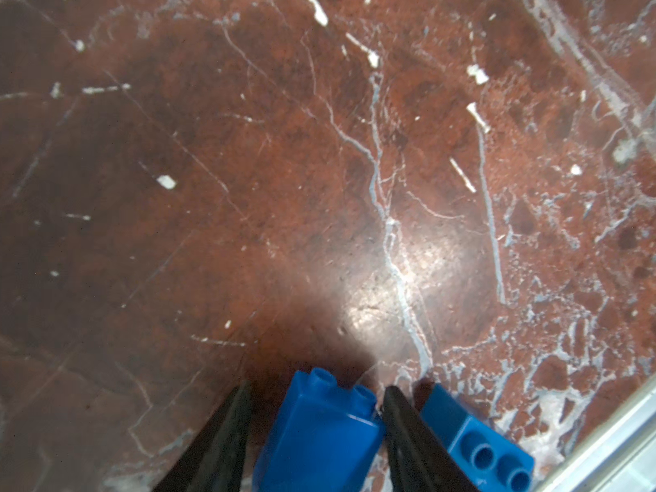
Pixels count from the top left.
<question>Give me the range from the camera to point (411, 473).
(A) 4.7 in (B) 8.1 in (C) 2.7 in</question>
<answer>(C)</answer>
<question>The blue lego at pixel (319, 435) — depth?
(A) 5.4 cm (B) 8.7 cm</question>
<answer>(B)</answer>
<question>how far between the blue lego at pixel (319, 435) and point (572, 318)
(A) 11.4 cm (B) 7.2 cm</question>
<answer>(A)</answer>
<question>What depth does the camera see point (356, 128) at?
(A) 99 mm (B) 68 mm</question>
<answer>(A)</answer>
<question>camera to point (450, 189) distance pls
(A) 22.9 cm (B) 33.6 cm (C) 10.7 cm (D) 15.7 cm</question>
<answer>(C)</answer>
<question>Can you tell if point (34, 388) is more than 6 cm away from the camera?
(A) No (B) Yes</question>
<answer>(B)</answer>
